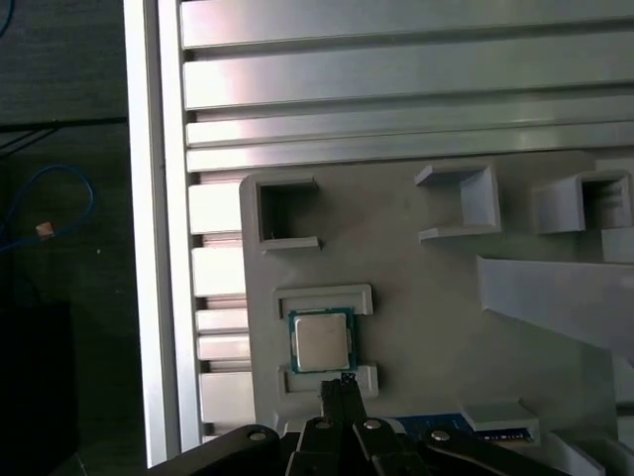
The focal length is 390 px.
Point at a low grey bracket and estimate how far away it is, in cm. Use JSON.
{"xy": [567, 203], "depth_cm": 20.4}
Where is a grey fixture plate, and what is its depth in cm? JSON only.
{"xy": [441, 351], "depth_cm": 23.7}
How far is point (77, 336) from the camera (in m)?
1.111
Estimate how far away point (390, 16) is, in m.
0.247
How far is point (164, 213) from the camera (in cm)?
25.3
